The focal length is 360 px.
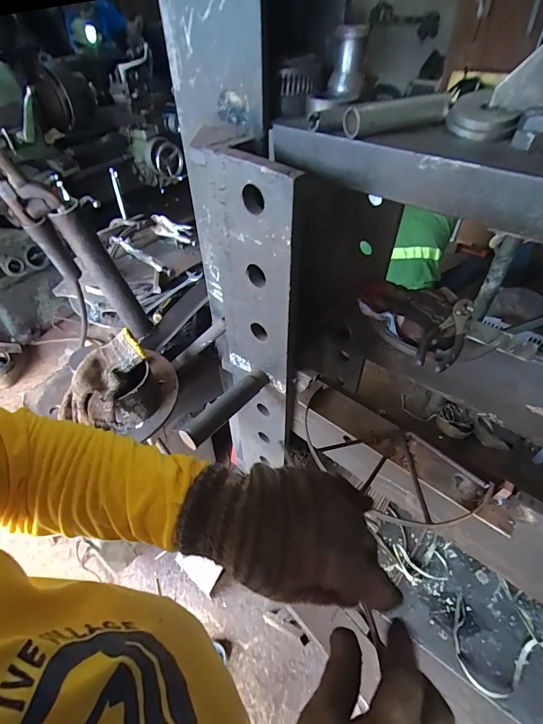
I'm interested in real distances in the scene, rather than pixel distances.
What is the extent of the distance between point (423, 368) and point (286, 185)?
1.658ft

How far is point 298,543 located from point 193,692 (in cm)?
14.1

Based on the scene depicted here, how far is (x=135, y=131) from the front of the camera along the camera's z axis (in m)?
1.88

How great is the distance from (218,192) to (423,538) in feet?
3.00

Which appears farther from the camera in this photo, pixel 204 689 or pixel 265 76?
pixel 265 76

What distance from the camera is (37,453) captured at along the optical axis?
0.29 meters

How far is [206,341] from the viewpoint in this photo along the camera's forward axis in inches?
24.39

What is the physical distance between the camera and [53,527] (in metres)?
0.30

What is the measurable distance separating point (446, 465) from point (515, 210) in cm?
27.8

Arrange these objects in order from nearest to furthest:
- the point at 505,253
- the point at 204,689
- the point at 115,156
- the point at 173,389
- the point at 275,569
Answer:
the point at 275,569 → the point at 204,689 → the point at 173,389 → the point at 505,253 → the point at 115,156

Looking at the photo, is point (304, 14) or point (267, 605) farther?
point (267, 605)

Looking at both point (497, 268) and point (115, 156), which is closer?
point (497, 268)

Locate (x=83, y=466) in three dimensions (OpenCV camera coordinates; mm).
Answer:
(-155, 86, 297)

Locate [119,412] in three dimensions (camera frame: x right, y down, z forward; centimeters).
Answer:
(-23.7, 7.8, 56.2)

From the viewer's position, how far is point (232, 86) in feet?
1.32

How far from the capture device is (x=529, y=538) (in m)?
0.42

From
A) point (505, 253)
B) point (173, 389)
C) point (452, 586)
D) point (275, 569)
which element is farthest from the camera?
point (505, 253)

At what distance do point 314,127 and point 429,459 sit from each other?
394mm

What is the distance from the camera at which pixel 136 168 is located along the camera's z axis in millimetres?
2092

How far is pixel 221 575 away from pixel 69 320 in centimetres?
164.9

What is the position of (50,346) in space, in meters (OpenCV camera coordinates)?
(-1.229, -0.084, 2.005)

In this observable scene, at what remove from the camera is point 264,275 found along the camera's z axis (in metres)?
0.45

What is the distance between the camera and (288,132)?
411 mm
